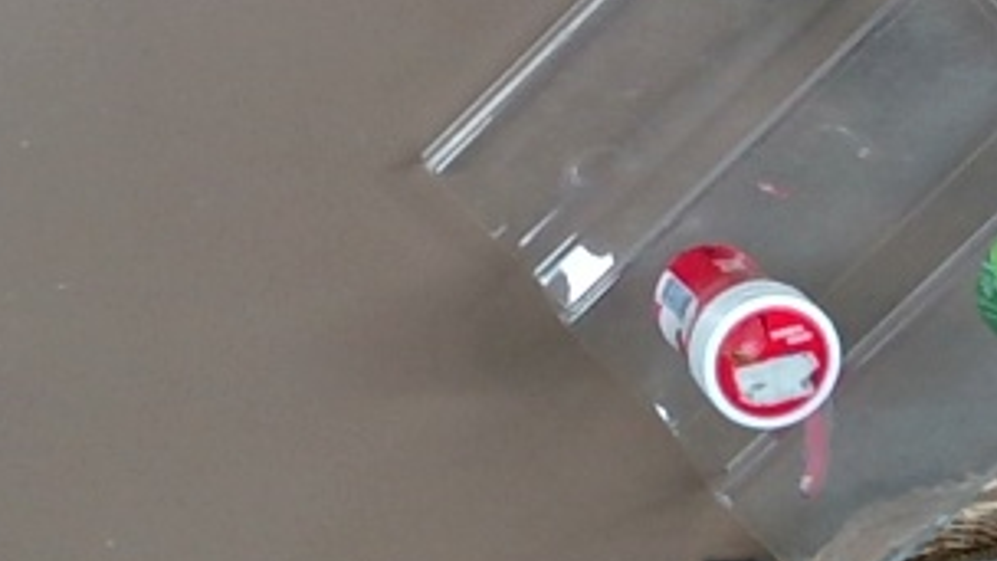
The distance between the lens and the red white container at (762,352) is 17 in.
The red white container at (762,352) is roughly 2 in across.
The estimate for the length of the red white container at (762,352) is 3 in.
